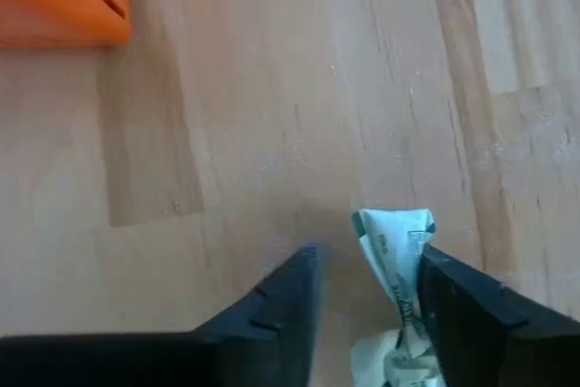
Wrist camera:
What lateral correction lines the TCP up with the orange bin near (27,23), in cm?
Around 8.7 cm left.
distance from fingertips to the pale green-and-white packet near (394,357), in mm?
The fingertips are 29 mm from the pale green-and-white packet near (394,357).
